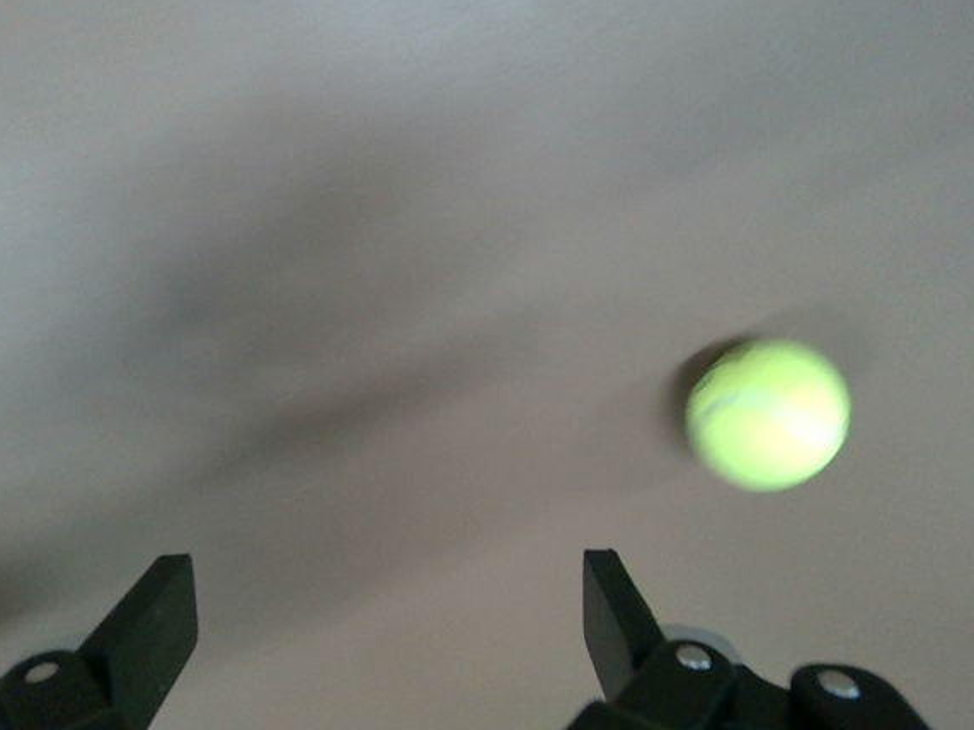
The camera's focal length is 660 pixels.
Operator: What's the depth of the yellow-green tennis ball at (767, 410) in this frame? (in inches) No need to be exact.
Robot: Looking through the camera, the yellow-green tennis ball at (767, 410) is about 12 inches away.
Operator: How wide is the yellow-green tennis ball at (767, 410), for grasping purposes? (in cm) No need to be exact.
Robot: Edge to edge, the yellow-green tennis ball at (767, 410) spans 7 centimetres.
